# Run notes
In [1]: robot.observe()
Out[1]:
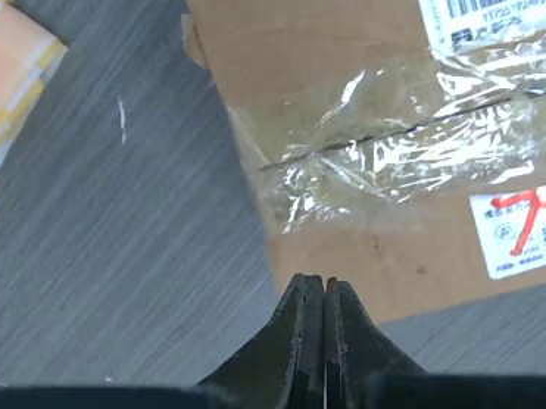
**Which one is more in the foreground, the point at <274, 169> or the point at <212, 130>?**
The point at <274, 169>, by the look of it.

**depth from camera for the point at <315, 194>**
About 0.212m.

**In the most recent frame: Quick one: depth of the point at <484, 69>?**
Somewhere near 0.192m.

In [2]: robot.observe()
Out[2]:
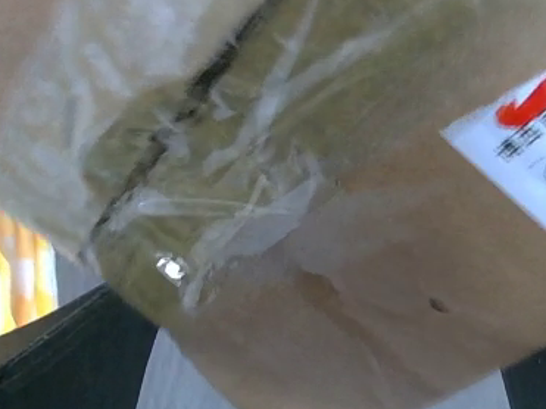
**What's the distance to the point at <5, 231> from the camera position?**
0.241m from the camera.

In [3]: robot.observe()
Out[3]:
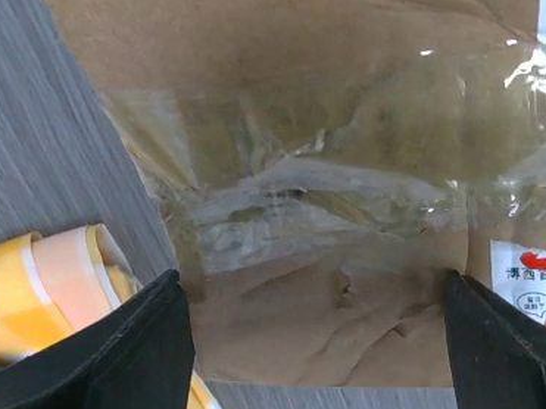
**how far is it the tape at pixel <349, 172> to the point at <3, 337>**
Somewhere around 0.217m.

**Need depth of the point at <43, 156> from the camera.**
Maybe 0.243m.

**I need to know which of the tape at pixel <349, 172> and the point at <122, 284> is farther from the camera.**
The point at <122, 284> is further.

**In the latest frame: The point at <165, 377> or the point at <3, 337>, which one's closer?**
The point at <165, 377> sits closer.

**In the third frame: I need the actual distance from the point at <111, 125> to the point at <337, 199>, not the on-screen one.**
About 0.133m apart.

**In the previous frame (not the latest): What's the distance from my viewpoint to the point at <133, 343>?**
Close to 0.134m.

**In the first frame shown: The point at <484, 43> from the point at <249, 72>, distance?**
roughly 0.080m

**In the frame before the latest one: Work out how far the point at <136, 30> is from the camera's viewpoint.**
Depth: 0.107m.

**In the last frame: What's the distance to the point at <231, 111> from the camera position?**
0.116m, roughly.

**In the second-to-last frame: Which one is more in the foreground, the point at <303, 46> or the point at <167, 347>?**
the point at <303, 46>

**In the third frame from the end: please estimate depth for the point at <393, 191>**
It's roughly 0.209m from the lens.

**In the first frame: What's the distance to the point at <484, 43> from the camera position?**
Close to 0.189m.

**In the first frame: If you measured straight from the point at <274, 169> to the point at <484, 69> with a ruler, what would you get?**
approx 0.081m

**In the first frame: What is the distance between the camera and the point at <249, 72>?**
0.199m.

